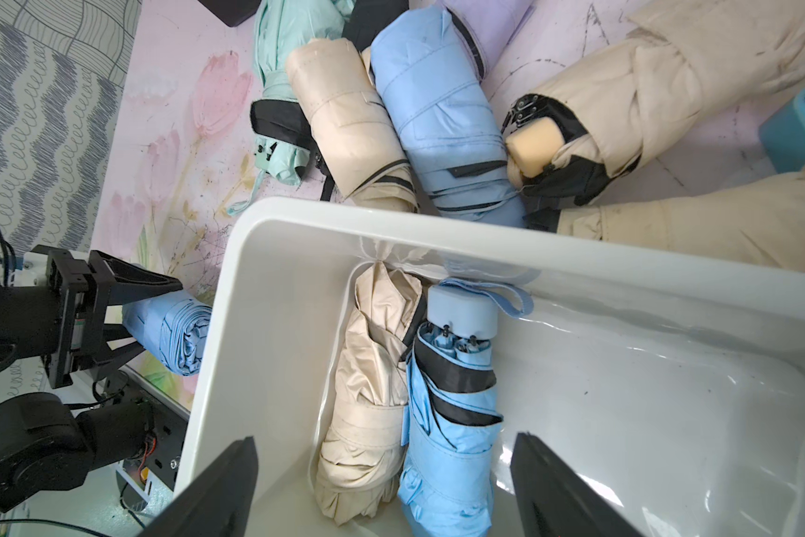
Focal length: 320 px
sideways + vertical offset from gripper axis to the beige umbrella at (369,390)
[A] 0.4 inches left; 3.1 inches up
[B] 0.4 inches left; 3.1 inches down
[B] 0.4 inches left; 3.1 inches down
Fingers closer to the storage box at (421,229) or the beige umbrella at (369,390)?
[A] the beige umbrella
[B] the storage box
[B] the storage box
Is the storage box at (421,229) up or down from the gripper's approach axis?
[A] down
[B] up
[B] up
